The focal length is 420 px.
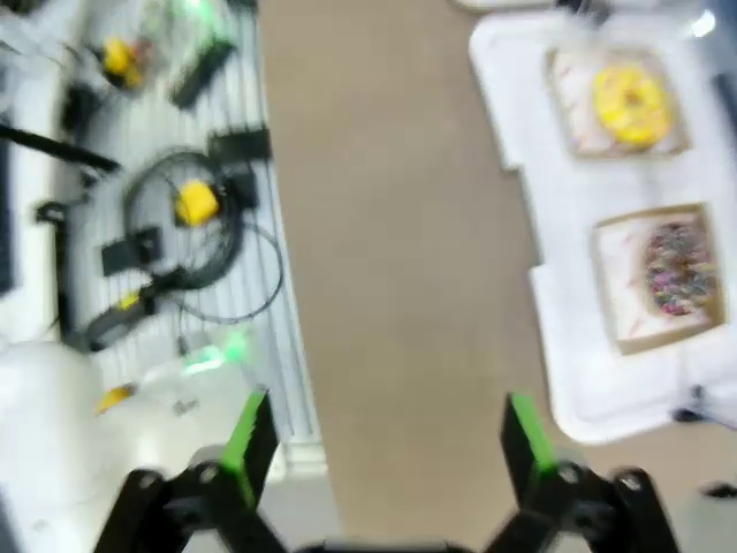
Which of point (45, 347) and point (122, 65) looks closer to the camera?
point (45, 347)

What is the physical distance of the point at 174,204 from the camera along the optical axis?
613 millimetres

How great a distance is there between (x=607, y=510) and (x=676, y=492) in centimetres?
44.4

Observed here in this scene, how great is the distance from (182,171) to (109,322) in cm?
27.6

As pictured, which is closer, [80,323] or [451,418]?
[451,418]

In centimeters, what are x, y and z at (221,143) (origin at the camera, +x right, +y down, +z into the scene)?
(-23.1, -22.2, 59.9)

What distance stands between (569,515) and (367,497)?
1.267ft

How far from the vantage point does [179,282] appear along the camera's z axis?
599 millimetres

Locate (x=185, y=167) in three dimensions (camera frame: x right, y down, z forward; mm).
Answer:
(-295, -191, 611)

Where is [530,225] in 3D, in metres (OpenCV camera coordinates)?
(0.161, -0.061, 0.393)

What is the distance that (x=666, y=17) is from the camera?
13.65 inches

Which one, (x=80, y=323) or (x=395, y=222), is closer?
(x=395, y=222)

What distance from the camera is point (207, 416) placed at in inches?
18.10

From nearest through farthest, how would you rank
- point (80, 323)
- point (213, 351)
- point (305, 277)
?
point (305, 277), point (213, 351), point (80, 323)

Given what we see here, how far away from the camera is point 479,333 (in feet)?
1.31

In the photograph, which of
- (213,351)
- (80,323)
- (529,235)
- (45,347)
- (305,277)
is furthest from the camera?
(80,323)

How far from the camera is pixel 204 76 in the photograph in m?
0.61

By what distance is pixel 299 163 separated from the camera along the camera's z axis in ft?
1.44

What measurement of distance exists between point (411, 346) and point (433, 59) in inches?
12.40

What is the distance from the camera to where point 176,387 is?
46.9 cm

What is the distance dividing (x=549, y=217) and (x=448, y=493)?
0.31 metres

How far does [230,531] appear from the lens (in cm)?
7.4

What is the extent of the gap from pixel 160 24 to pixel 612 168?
79.3 centimetres
